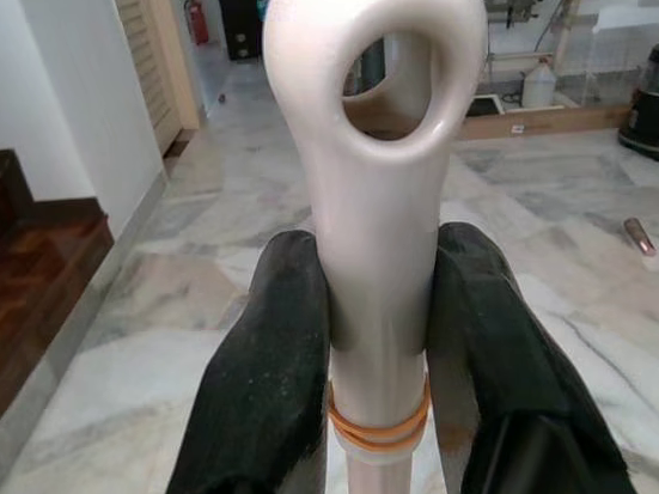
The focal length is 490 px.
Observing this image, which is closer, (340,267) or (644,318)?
(340,267)

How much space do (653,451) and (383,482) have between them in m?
0.930

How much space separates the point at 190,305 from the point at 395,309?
1214 millimetres

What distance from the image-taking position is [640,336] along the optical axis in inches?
40.02

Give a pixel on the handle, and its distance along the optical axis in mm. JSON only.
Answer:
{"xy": [372, 184], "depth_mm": 67}

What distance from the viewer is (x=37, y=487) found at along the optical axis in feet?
2.839

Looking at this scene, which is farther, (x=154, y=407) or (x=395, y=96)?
(x=154, y=407)

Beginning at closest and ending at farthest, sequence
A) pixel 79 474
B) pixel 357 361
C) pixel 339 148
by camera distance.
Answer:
1. pixel 339 148
2. pixel 357 361
3. pixel 79 474

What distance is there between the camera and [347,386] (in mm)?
99

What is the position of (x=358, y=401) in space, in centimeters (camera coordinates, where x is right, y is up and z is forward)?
(0.6, -3.2, 10.1)

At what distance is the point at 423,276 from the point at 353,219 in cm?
1.8

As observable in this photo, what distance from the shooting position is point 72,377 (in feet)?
3.504

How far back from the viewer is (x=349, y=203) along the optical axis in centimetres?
7.0

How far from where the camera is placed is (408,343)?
9.1 cm

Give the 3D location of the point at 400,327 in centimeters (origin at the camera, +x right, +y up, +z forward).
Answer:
(1.2, -1.4, 8.7)

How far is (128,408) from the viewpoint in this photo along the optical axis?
0.984 meters

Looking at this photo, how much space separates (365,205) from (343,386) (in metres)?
0.046

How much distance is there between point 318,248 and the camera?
83mm
